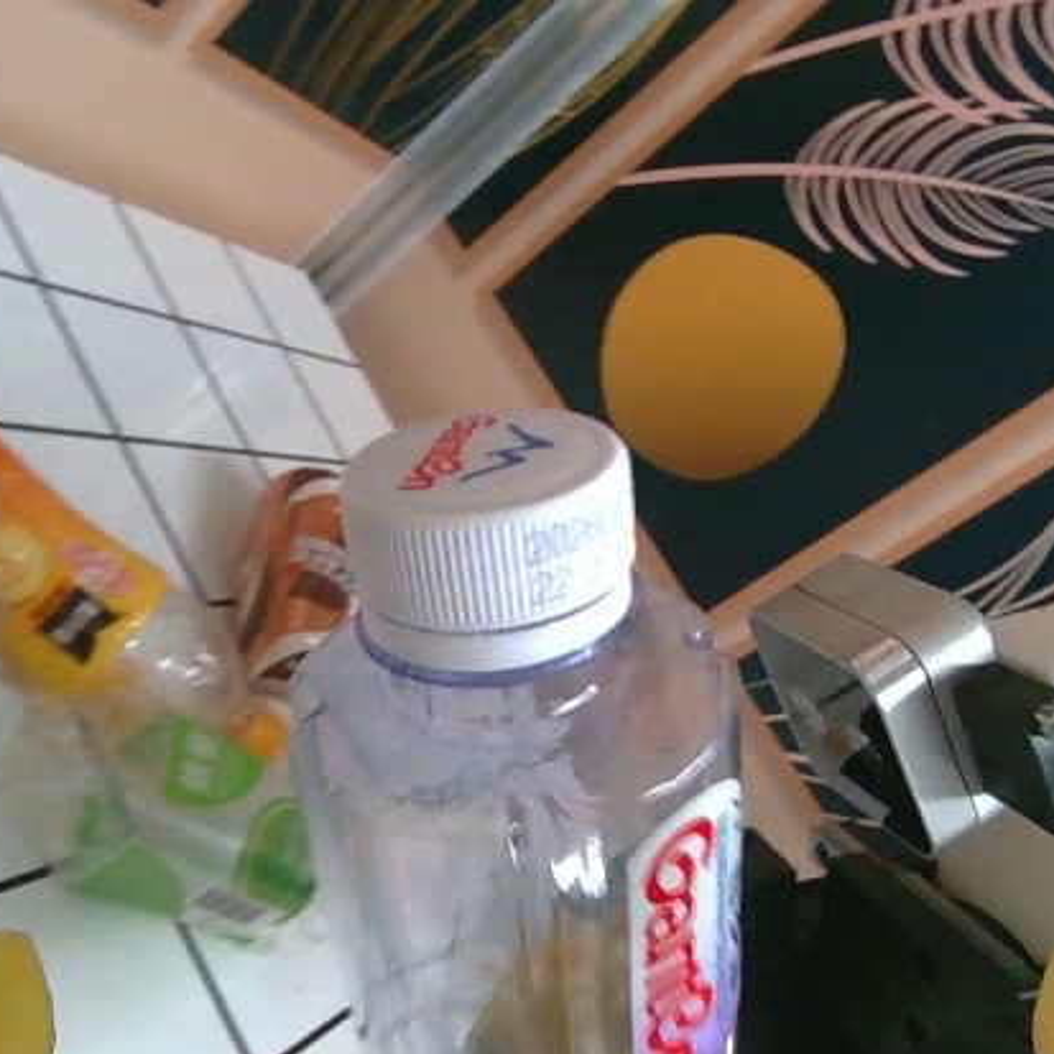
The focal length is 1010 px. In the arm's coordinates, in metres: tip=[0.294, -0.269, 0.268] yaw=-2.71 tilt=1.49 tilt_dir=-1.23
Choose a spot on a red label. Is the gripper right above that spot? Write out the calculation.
Red label: pixel (677, 981)
Spot straight below the gripper: left of the image
Error right in the image ≈ 0.028 m
Error up in the image ≈ 0.019 m
Image right, in the arm's axes = (cos(yaw), sin(yaw)) = (cos(-2.71), sin(-2.71)) = (-0.908, -0.418)
Image up, in the arm's axes = (-sin(yaw), cos(yaw)) = (0.418, -0.908)
Move = error right · image right + error up · image up = 0.028 · (-0.908, -0.418) + 0.019 · (0.418, -0.908) = (-0.017, -0.029) m
Goal = tip + move = (0.294, -0.269) + (-0.017, -0.029) = (0.277, -0.298) m
Length of the move = √((-0.017)² + (-0.029)²) = 0.034 m
Lined up (within 0.02 m)? 0.034 ≥ 0.02, so no
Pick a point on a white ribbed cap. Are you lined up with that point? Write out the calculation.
White ribbed cap: pixel (491, 524)
Spot straight below the gripper: left of the image
Error right in the image ≈ -0.029 m, after correcting for the viewing angle (in raw pixels, the point is right of the landing spot)
Error up in the image ≈ 0.029 m
Image right, in the arm's axes = (cos(yaw), sin(yaw)) = (cos(-2.71), sin(-2.71)) = (-0.908, -0.418)
Image up, in the arm's axes = (-sin(yaw), cos(yaw)) = (0.418, -0.908)
Move = error right · image right + error up · image up = -0.029 · (-0.908, -0.418) + 0.029 · (0.418, -0.908) = (0.038, -0.014) m
Goal = tip + move = (0.294, -0.269) + (0.038, -0.014) = (0.332, -0.283) m
Length of the move = √(0.038² + (-0.014)²) = 0.040 m
Lined up (within 0.02 m)? 0.040 ≥ 0.02, so no
